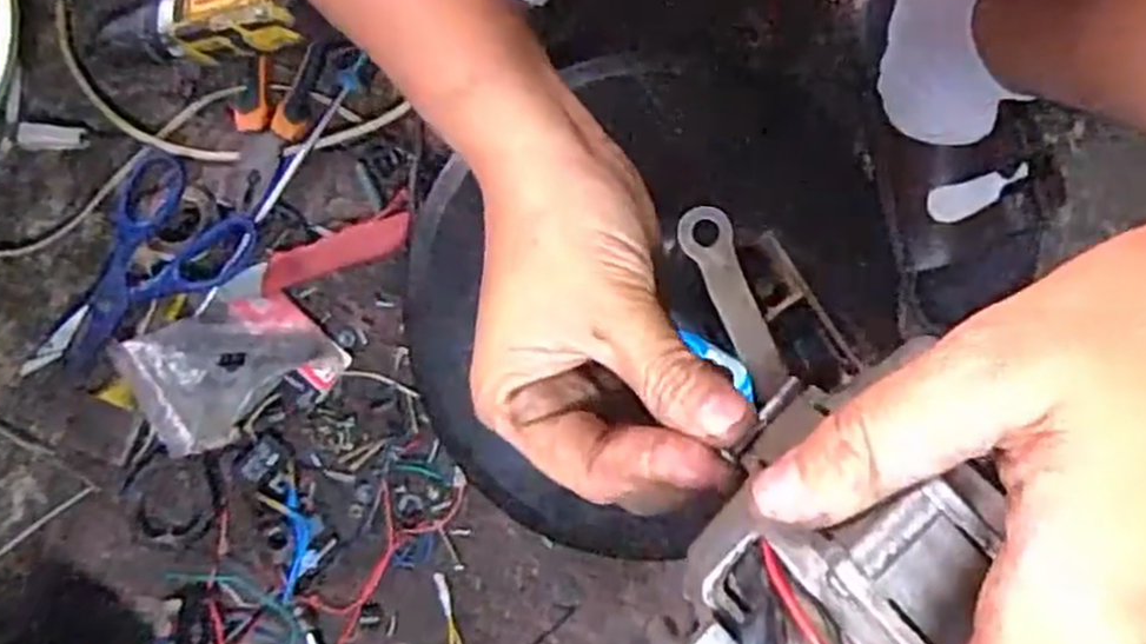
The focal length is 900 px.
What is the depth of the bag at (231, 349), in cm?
60.6
